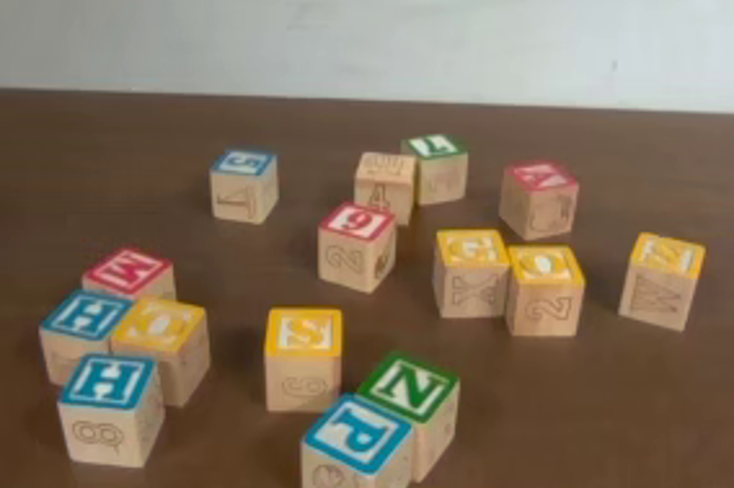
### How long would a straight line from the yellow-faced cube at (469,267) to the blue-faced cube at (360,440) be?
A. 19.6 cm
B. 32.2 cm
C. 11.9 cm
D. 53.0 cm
C

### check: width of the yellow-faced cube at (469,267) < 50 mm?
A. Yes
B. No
A

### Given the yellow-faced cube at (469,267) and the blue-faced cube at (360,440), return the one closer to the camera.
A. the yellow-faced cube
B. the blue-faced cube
B

